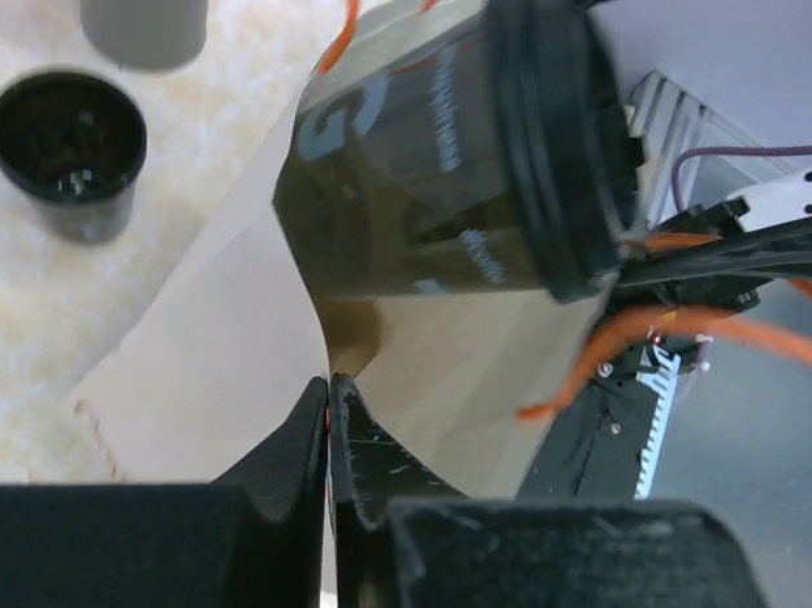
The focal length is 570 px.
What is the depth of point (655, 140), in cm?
64.6
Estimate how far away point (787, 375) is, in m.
0.585
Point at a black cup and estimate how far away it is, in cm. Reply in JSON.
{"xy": [67, 125], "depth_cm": 38.7}
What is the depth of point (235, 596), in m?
0.031
